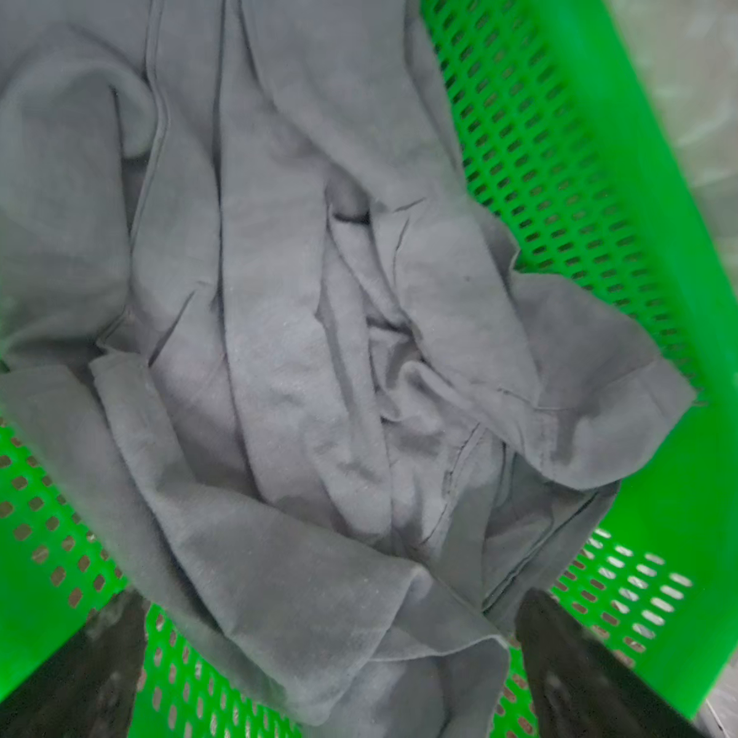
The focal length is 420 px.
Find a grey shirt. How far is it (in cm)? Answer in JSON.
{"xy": [294, 383], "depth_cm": 18.7}
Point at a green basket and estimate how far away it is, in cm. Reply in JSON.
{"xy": [736, 448], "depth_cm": 18.3}
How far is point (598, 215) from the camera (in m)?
0.180
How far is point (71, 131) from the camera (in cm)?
13.7
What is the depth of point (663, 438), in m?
0.194
